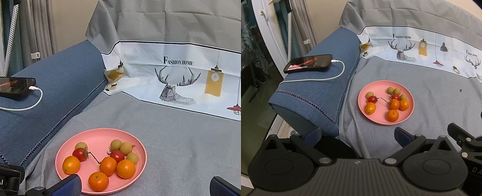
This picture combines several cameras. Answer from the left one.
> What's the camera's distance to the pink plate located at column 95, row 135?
~48.9 centimetres
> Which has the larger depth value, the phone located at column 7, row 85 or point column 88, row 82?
Point column 88, row 82
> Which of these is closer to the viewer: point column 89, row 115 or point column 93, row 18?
Point column 89, row 115
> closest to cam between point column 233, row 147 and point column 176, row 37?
Point column 233, row 147
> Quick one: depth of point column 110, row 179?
~37.3 centimetres
